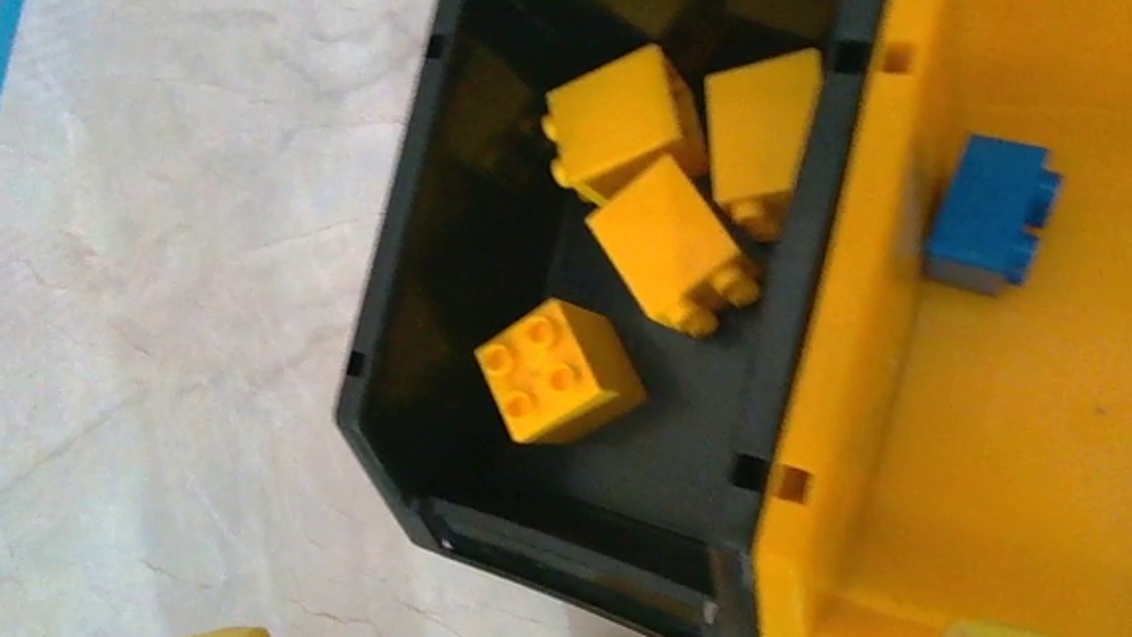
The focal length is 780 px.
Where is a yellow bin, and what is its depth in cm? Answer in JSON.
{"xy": [1018, 457], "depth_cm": 20.5}
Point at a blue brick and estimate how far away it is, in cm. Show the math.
Location: (982, 249)
Edge pixels: (966, 288), (1020, 143)
Span in pixels = sqrt((1020 - 966)**2 + (288 - 143)**2) = 155 px
Physical span ~ 3.7 cm
Depth = focal length * physical span / span in pixels = 780 * 3.7 / 155 = 18.6 cm
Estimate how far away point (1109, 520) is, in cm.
19.5
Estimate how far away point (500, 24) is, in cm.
22.4
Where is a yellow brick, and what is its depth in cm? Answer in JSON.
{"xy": [558, 370], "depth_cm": 22.6}
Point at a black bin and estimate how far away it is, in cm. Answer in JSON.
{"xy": [629, 522], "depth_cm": 25.2}
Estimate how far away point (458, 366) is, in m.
0.243
